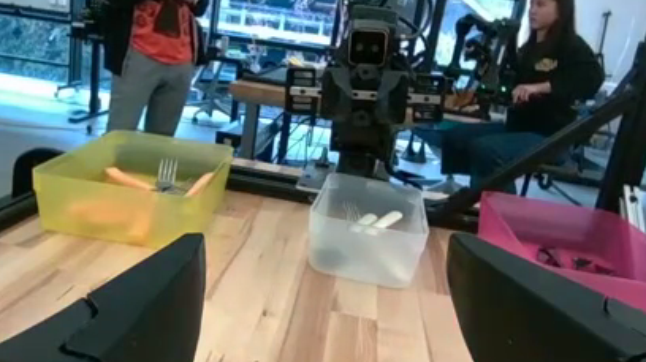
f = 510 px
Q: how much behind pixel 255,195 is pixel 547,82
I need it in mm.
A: 1615
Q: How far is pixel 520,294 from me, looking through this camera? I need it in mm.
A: 83
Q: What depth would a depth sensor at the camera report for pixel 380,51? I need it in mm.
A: 593
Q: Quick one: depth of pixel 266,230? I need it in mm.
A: 653
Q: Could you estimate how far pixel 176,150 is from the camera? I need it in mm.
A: 772
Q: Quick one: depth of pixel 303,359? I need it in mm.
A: 412
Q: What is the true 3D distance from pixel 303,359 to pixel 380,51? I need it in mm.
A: 353
